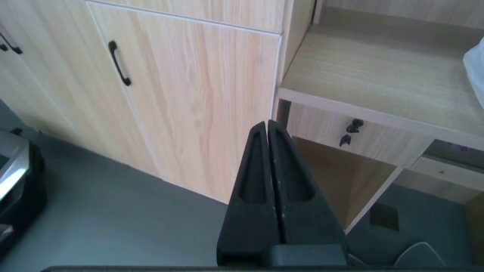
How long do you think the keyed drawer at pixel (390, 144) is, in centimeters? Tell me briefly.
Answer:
That's around 28.3 centimeters.
